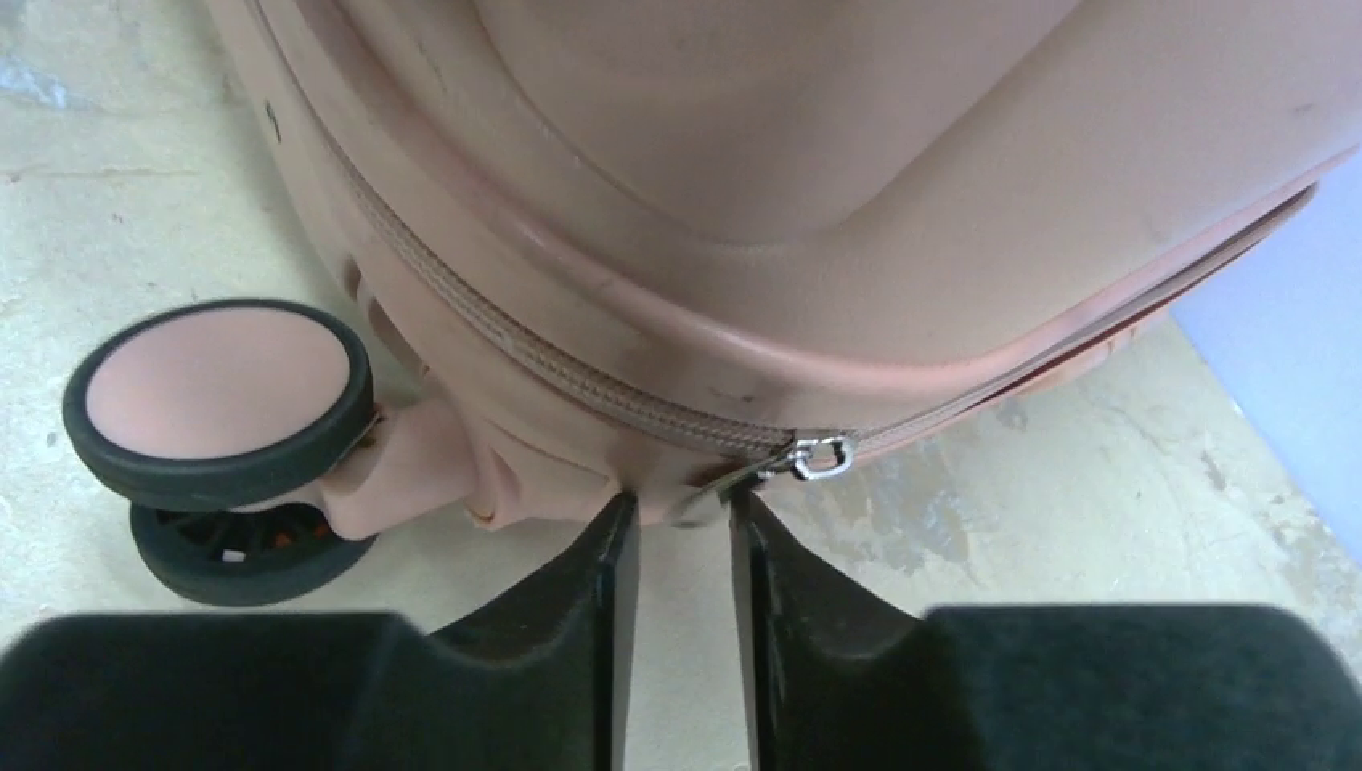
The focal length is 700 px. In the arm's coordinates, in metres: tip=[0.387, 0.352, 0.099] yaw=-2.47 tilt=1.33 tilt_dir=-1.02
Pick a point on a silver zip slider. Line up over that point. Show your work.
Silver zip slider: pixel (815, 456)
Where the gripper would land: (685, 518)
Offset right in the picture ≈ 0.010 m
Offset up in the picture ≈ 0.003 m
Picture right, in the arm's axes = (cos(yaw), sin(yaw)) = (cos(-2.47), sin(-2.47)) = (-0.783, -0.622)
Picture up, in the arm's axes = (-sin(yaw), cos(yaw)) = (0.622, -0.783)
Move = offset right * picture right + offset up * picture up = 0.010 * (-0.783, -0.622) + 0.003 * (0.622, -0.783) = (-0.006, -0.009) m
Goal = tip + move = (0.387, 0.352) + (-0.006, -0.009) = (0.381, 0.343) m
Length of the move = sqrt((-0.006)^2 + (-0.009)^2) = 0.011 m
Lined up to begin with (within 0.02 m)? 0.011 < 0.02, so yes
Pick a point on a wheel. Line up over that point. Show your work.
Wheel: pixel (233, 561)
Where the gripper would land: (685, 518)
Offset right in the picture ≈ -0.085 m
Offset up in the picture ≈ -0.008 m
Picture right, in the arm's axes = (cos(yaw), sin(yaw)) = (cos(-2.47), sin(-2.47)) = (-0.783, -0.622)
Picture up, in the arm's axes = (-sin(yaw), cos(yaw)) = (0.622, -0.783)
Move = offset right * picture right + offset up * picture up = -0.085 * (-0.783, -0.622) + (-0.008) * (0.622, -0.783) = (0.062, 0.059) m
Goal = tip + move = (0.387, 0.352) + (0.062, 0.059) = (0.449, 0.411) m
Length of the move = sqrt(0.062^2 + 0.059^2) = 0.086 m
Lined up to begin with (within 0.02 m)? 0.086 >= 0.02, so no
